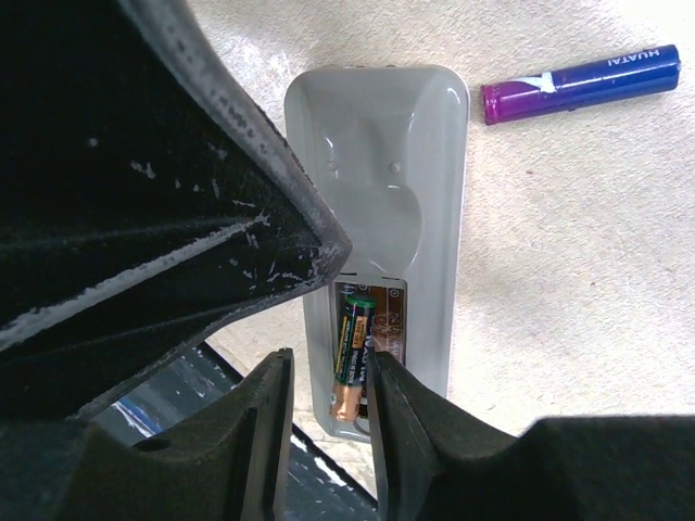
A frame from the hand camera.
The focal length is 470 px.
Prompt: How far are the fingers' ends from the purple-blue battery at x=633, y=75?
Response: Roughly 108 millimeters.

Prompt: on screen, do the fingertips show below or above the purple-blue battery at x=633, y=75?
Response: Below.

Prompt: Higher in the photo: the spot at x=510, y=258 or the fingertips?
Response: The spot at x=510, y=258.

